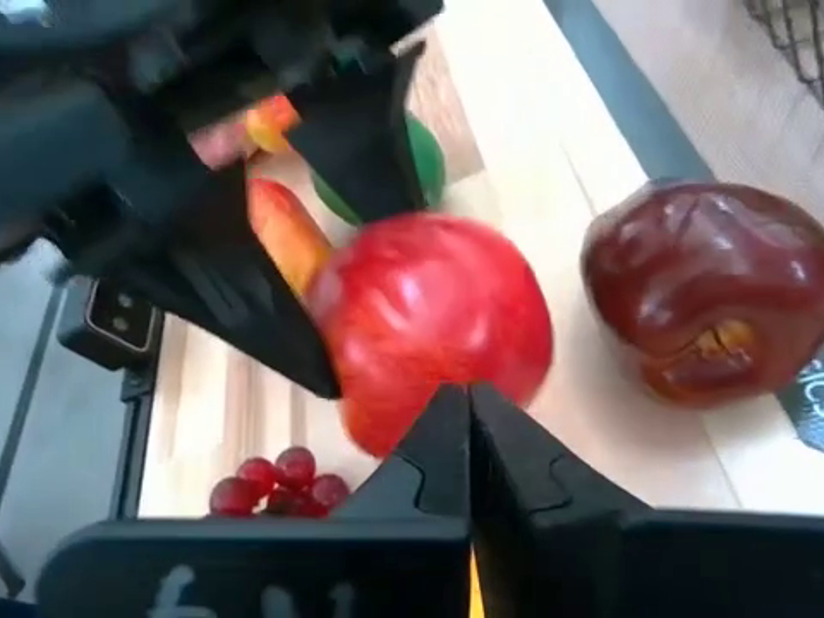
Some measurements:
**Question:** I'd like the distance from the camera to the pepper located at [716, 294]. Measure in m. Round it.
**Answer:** about 0.16 metres

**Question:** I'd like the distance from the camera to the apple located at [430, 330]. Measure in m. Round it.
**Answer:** about 0.15 metres

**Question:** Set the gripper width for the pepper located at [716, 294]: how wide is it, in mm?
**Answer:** about 65 millimetres

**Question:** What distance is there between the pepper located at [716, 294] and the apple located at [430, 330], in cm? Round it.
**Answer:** about 9 centimetres

